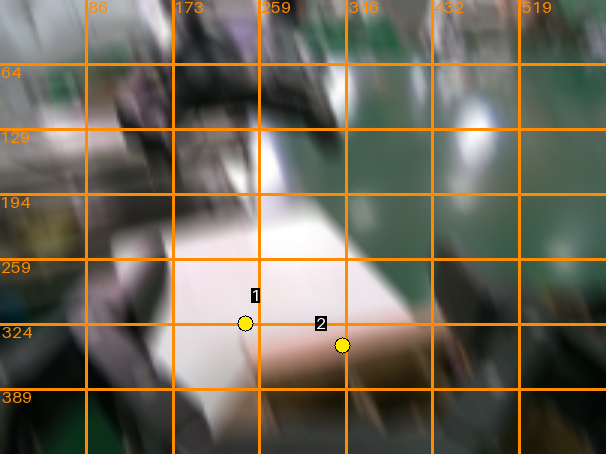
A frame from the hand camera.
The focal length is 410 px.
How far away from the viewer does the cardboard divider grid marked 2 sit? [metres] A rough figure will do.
0.46 m

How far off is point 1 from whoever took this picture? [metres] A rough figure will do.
0.82 m

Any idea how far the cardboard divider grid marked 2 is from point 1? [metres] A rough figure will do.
0.40 m

